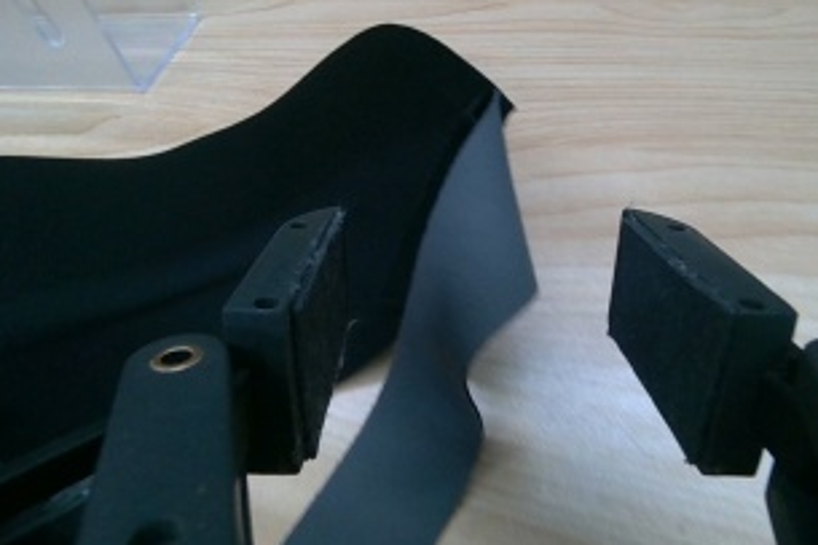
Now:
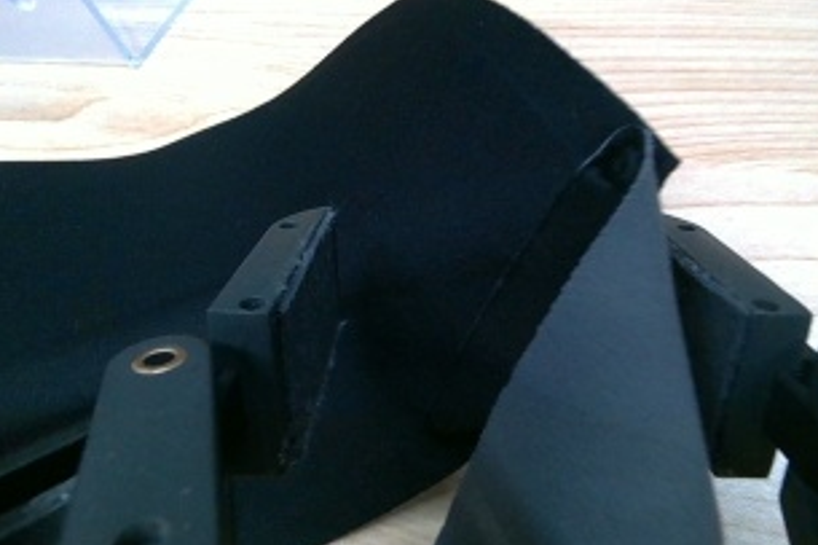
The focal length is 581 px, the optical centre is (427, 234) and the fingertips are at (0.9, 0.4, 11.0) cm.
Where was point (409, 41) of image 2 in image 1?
[363, 67]
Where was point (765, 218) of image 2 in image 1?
[615, 180]
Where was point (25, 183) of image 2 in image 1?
[59, 177]
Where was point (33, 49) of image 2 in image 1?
[56, 78]
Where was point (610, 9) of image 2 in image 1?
[513, 45]
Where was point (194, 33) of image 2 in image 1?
[190, 65]
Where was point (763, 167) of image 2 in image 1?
[615, 148]
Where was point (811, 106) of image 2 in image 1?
[649, 108]
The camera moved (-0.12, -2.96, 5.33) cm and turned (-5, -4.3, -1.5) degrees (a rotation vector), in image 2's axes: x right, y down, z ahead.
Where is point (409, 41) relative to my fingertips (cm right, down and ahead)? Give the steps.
Match in image 1: (363, 67)
Lens distortion: small
Without the rotation = (363, 67) rotated by (5, 4.3, 1.5) degrees = (411, 10)
Disparity in y = 10 - 41 = -31 px
Pixels from centre = 10 - 234 = -224 px
Depth = (focal length × move down - pixels from centre × move ahead) / disparity = (581 × (-2.96) - (-224) × 5.33) / (-31) = (-1719.76 - (-1193.92)) / (-31) = -525.84 / (-31) = 17.0 cm
Right of the camera = (x - centre x) × depth / focal length = (409 - 427) × 17.0 / 581 = -0.5 cm
Down from the camera = (y - centre y) × depth / focal length = (41 - 234) × 17.0 / 581 = -5.6 cm
From the fingertips = (right, down, depth) - fingertips = (-0.5, -5.6, 17.0) - (0.9, 0.4, 11.0) = (-1.4, -6.0, 6.0) cm
Is that point where the fingertips would close? no
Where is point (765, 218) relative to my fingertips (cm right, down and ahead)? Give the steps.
Match in image 1: (615, 180)
Lens distortion: small
Without the rotation = (615, 180) rotated by (5, 4.3, 1.5) degrees = (669, 132)
Disparity in x = 669 - 765 = -96 px
Pixels from centre = 669 - 427 = 242 px
Depth = (focal length × move right - pixels from centre × move ahead) / disparity = (581 × (-0.12) - 242 × 5.33) / (-96) = (-69.72 - 1289.86) / (-96) = -1359.58 / (-96) = 14.2 cm
Right of the camera = (x - centre x) × depth / focal length = (765 - 427) × 14.2 / 581 = 8.3 cm
Down from the camera = (y - centre y) × depth / focal length = (218 - 234) × 14.2 / 581 = -0.4 cm
From the fingertips = (right, down, depth) - fingertips = (8.3, -0.4, 14.2) - (0.9, 0.4, 11.0) = (7.4, -0.8, 3.2) cm
Is that point where the fingertips would close? no
